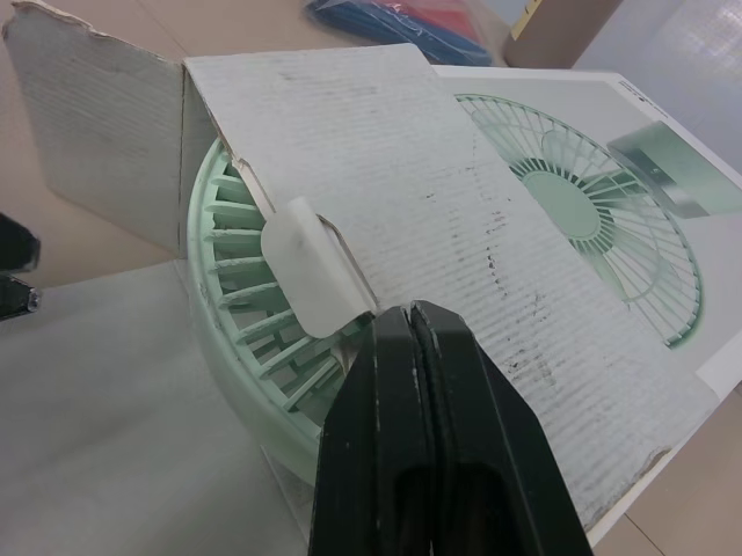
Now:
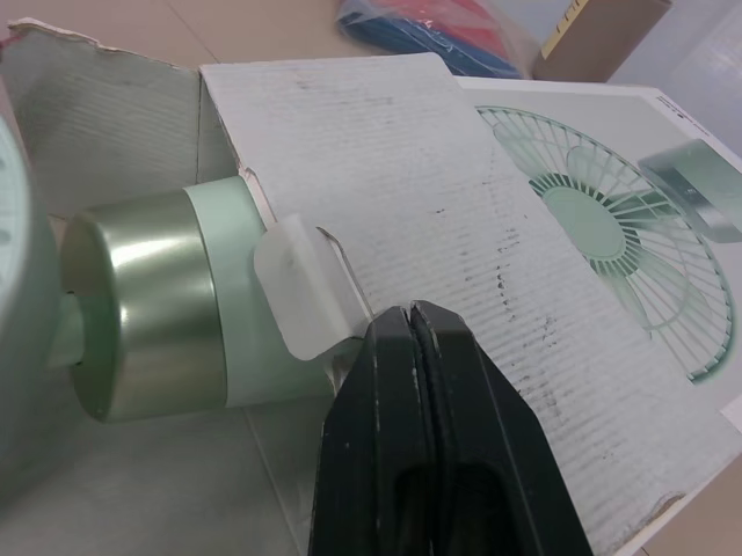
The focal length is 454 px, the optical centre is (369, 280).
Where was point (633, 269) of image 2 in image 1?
[609, 246]
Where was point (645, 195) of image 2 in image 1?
[615, 175]
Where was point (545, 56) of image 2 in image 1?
[515, 37]
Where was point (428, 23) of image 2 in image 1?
[396, 7]
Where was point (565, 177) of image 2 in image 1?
[541, 161]
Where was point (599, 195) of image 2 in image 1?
[574, 177]
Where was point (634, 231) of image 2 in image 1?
[608, 210]
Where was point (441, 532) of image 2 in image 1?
on the gripper
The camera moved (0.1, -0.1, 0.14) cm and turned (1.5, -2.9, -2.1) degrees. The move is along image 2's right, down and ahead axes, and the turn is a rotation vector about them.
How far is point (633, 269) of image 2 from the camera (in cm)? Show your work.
Match in image 1: (609, 246)
Lens distortion: small
Corrected for the turn = (609, 246) rotated by (-1.5, 2.9, 2.1) degrees = (640, 267)
Shift in x = 640 − 633 = 7 px, too small to triangulate
Depth ≈ 13.3 cm
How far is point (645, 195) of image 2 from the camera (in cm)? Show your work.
Match in image 1: (615, 175)
Lens distortion: small
Corrected for the turn = (615, 175) rotated by (-1.5, 2.9, 2.1) degrees = (648, 194)
Shift in x = 648 − 645 = 3 px, too small to triangulate
Depth ≈ 15.9 cm
